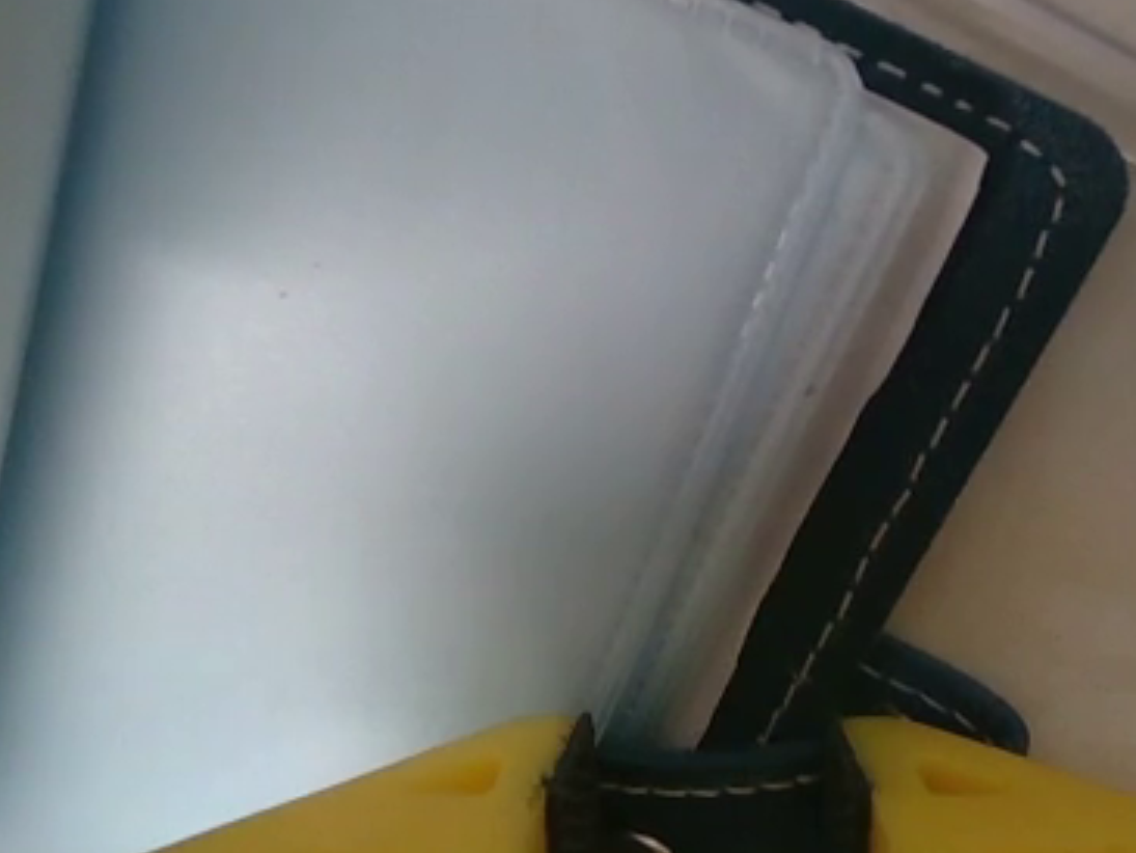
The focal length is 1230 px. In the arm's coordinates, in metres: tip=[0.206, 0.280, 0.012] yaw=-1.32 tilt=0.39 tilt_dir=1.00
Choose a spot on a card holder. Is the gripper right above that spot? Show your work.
Card holder: pixel (972, 368)
Spot straight below the gripper: (715, 775)
Gap right in the picture: about 0.019 m
Gap up in the picture: about 0.032 m
Picture right, in the arm's axes = (cos(yaw), sin(yaw)) = (cos(-1.32), sin(-1.32)) = (0.248, -0.969)
Picture up, in the arm's axes = (-sin(yaw), cos(yaw)) = (0.969, 0.248)
Move = gap right * picture right + gap up * picture up = 0.019 * (0.248, -0.969) + 0.032 * (0.969, 0.248) = (0.036, -0.010) m
New position = tip + move = (0.206, 0.280) + (0.036, -0.010) = (0.242, 0.270) m
Distance to move = sqrt(0.036^2 + (-0.010)^2) = 0.037 m
Lined up (within 0.02 m)? 0.037 >= 0.02, so no
